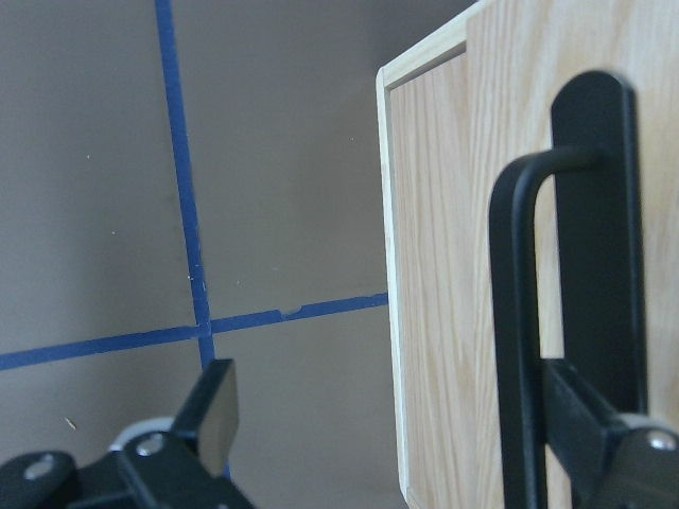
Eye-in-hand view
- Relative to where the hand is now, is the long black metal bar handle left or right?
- Right.
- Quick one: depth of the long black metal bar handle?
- Roughly 0.142 m.
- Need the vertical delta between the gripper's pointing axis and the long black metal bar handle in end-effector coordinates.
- Up: 0.060 m.
